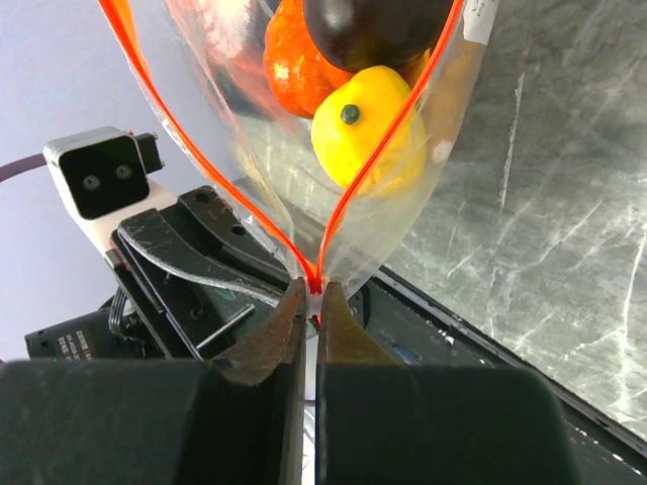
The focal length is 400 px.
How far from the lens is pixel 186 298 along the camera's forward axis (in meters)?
0.201

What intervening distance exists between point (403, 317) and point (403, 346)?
37 mm

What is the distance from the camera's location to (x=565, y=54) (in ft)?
0.642

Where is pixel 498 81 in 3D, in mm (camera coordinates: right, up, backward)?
(98, 93, -230)

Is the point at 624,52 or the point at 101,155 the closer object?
the point at 624,52

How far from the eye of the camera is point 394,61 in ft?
0.617

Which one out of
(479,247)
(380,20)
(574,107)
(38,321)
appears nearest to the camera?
(380,20)

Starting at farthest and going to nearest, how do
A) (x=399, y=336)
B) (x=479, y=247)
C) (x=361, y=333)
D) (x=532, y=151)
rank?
(x=399, y=336)
(x=479, y=247)
(x=532, y=151)
(x=361, y=333)

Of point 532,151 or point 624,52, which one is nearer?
point 624,52

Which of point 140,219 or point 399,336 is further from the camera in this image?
point 399,336

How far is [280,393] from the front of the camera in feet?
0.203

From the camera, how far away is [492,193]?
0.261 m

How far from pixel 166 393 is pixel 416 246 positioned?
1.075 feet

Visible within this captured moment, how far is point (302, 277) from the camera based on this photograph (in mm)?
146

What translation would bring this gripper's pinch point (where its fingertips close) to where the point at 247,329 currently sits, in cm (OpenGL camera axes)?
(-3.3, -2.3, -3.3)

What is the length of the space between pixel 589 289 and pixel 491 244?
0.221 ft

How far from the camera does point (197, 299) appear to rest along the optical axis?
20.3 cm

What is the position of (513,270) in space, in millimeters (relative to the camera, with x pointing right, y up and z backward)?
(123, -20, -268)

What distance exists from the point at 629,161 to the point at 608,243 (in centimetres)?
4.5

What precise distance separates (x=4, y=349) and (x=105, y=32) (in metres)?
0.494

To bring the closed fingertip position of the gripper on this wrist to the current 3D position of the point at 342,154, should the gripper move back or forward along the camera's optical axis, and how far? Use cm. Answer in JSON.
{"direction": "forward", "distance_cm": 3.9}

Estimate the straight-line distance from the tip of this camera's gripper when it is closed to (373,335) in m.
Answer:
0.329

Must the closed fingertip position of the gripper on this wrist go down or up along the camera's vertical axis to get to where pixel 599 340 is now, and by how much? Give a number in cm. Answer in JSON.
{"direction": "down", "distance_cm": 4.0}

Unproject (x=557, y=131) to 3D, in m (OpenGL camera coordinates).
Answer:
(0.122, 0.059, -0.212)

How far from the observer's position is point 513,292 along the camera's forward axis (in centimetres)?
27.4

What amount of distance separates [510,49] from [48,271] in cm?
67.2

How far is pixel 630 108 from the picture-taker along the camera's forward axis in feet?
0.594
